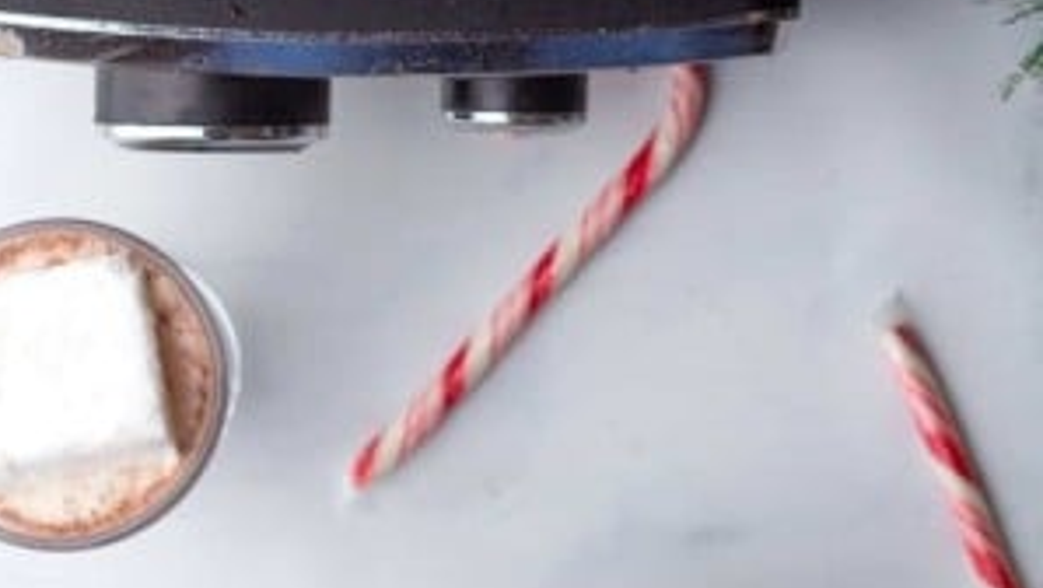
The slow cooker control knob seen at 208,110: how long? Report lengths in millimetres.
about 52 mm
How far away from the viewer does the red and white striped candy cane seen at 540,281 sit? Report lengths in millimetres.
about 991 mm
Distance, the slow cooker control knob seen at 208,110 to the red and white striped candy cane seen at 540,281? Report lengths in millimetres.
about 114 mm
